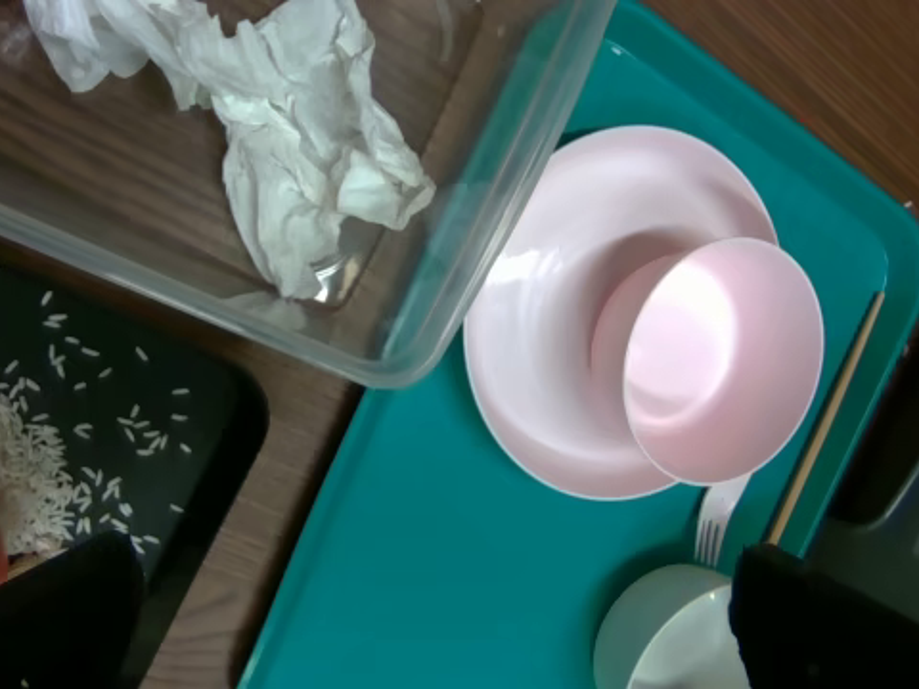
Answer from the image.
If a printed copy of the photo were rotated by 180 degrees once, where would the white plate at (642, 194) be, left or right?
Left.
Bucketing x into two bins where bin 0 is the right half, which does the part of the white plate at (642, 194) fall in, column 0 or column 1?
Column 0.
